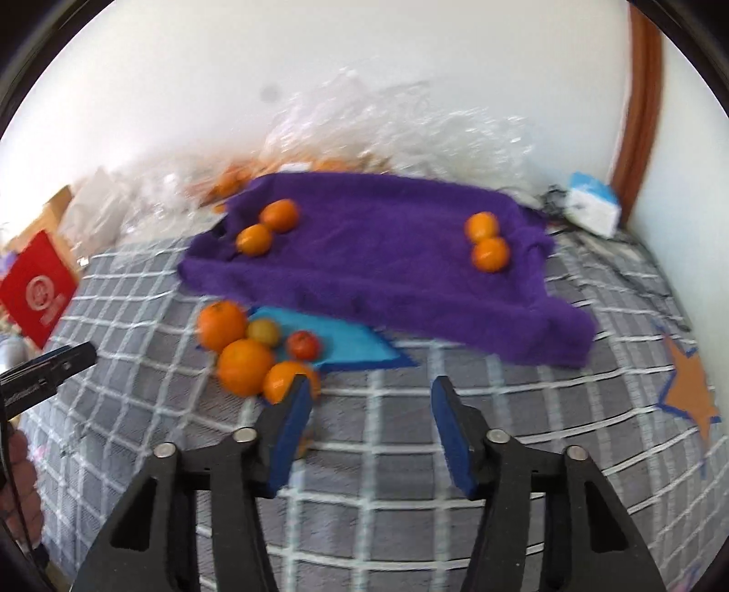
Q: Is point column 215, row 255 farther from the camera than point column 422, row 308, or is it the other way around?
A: Point column 215, row 255.
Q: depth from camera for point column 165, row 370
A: 18.5 cm.
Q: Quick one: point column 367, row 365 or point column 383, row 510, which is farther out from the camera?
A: Point column 367, row 365.
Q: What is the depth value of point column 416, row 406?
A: 17.2 cm.
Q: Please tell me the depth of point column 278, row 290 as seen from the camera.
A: 21.2 cm.
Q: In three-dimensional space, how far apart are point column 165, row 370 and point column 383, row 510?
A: 19.7 cm.
